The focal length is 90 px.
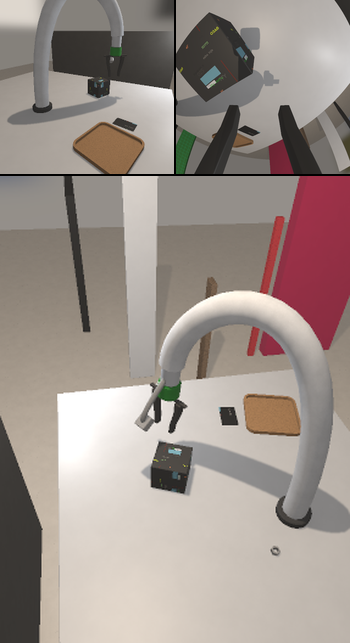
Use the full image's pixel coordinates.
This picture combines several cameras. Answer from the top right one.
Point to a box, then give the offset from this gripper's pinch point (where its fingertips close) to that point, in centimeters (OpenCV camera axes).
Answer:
(213, 57), offset (-5.3, -6.0, -0.4)

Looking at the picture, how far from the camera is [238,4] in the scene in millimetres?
112

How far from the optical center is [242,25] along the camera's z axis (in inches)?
5.46

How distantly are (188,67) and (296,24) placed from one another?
0.210 m

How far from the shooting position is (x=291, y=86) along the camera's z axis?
0.224 m

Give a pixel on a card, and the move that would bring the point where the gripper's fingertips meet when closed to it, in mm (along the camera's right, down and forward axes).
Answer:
(248, 130), offset (-54, 161, 242)

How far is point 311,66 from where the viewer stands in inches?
7.66

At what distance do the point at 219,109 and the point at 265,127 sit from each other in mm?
189

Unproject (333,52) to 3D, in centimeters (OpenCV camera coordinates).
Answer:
(19.5, -9.5, 17.3)

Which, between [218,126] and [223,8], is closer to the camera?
[223,8]

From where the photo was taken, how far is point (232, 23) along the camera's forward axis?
5.26 inches

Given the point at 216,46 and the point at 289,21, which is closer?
the point at 216,46

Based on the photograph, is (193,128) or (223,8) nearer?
(223,8)

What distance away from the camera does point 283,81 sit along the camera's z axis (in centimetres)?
21.4

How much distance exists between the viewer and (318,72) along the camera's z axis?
8.09 inches

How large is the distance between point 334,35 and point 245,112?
35.1 centimetres

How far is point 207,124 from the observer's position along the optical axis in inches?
12.16

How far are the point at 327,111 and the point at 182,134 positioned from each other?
303.4 centimetres

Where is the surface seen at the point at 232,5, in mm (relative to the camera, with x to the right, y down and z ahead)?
(-57, -164, 111)
